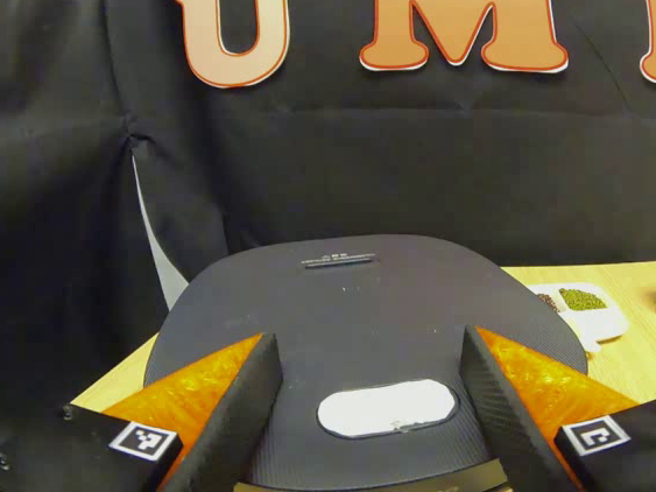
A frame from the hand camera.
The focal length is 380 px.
Report the depth value at the pale oval button located at x=387, y=408. Report lengths in inches. Format: JSON Answer: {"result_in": 5.3}
Report the depth value at the rice cooker located at x=361, y=349. Report lengths in inches. Format: JSON Answer: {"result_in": 6.8}
Report the depth value at the spot at x=53, y=91. Report lengths in inches. Format: JSON Answer: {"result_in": 23.4}
Report the depth value at the spot at x=647, y=382. Report lengths in inches. Format: JSON Answer: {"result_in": 10.9}
Report the depth value at the spot at x=503, y=421. Report lengths in inches. Format: JSON Answer: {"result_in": 3.8}
Report the depth value at the spot at x=643, y=27. Report lengths in inches. Format: JSON Answer: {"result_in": 14.1}
